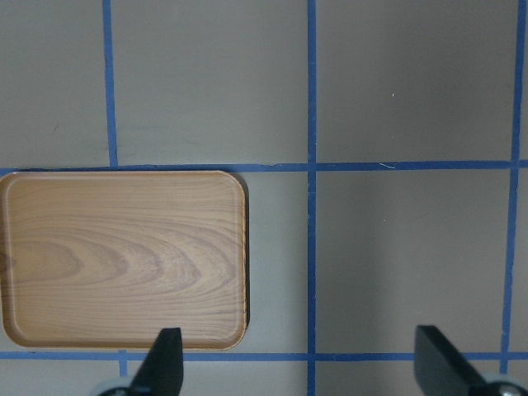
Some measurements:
Quick one: is the tray at [114, 257] leftward of the tool tip?
(A) Yes (B) No
(A) Yes
What advance is still needed to bring the fingertips level with the tray at [114, 257]?
(A) 31.6 cm (B) 69.0 cm
(A) 31.6 cm
